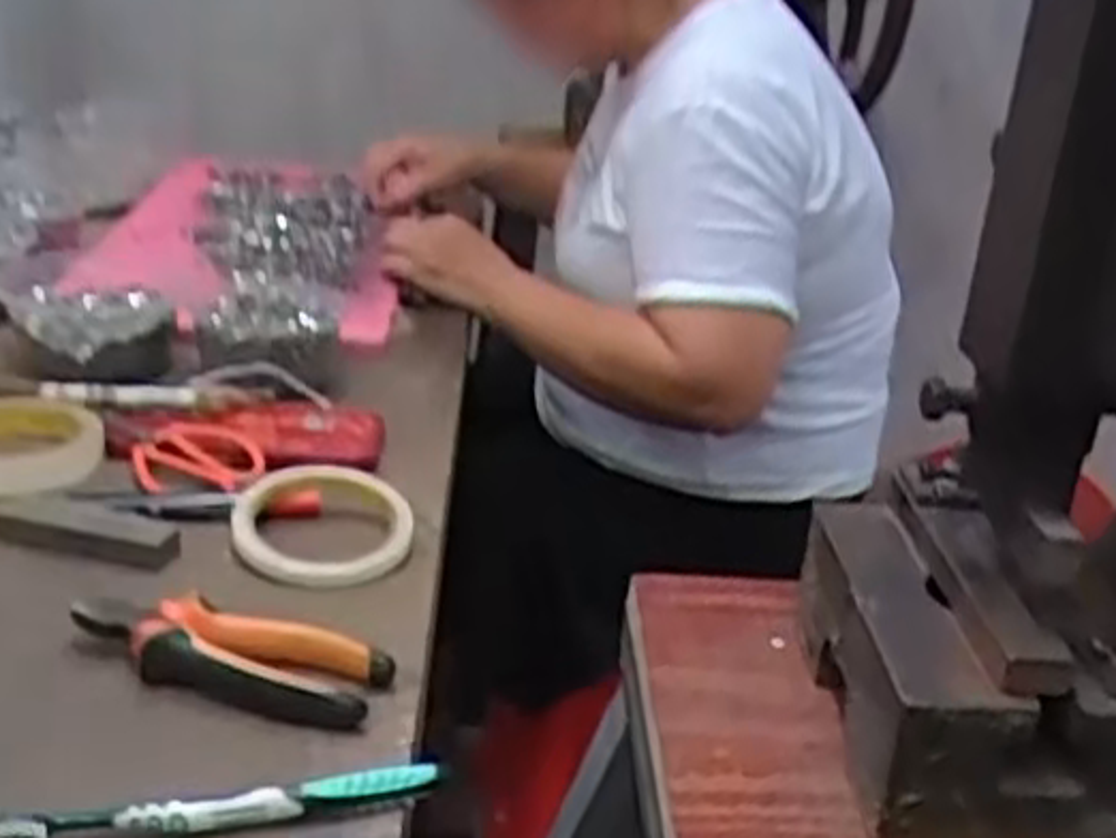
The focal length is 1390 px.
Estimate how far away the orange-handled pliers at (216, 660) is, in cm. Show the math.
Edges: (70, 606), (391, 686)
True size across the line of sight ≈ 15.4 cm
Size in the image = √((391 − 70)² + (686 − 606)²) = 331 px
Depth = focal length × true size / size in the image = 1390 × 15.4 / 331 = 64.7 cm
